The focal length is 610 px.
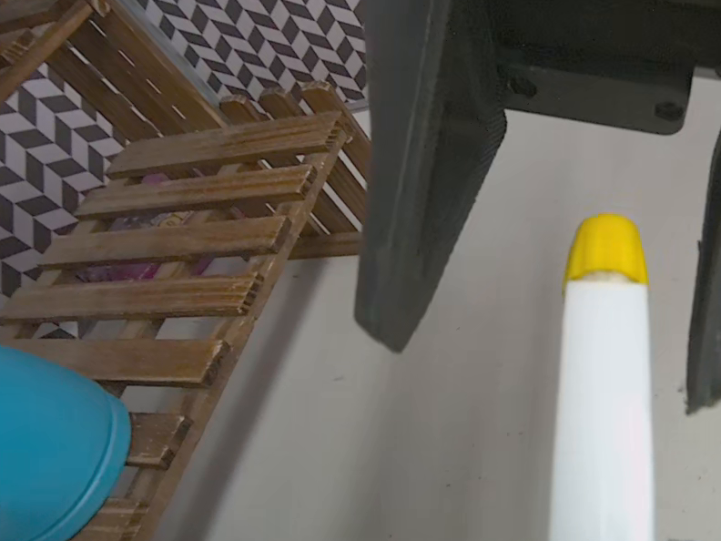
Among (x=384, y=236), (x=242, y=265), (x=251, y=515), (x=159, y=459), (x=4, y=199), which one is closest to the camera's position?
(x=384, y=236)

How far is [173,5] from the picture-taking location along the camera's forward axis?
0.821 metres

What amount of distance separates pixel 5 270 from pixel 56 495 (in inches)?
19.48

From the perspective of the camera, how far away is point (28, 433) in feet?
1.023

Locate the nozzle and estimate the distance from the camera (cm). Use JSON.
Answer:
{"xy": [602, 392], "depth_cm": 8.8}

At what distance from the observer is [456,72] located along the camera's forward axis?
0.406ft

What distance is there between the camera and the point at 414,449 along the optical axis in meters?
0.439

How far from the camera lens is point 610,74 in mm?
133

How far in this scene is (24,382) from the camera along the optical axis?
32.2cm

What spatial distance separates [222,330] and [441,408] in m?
0.165

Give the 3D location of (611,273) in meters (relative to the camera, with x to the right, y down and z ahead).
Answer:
(0.042, 0.001, 0.096)

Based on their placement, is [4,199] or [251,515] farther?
[4,199]

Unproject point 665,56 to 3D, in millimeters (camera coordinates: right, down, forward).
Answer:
(71, -47, 127)

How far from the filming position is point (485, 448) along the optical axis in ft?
1.348

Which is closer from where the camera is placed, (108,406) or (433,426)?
(108,406)

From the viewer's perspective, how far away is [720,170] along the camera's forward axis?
0.105 metres

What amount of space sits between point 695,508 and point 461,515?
0.471 ft
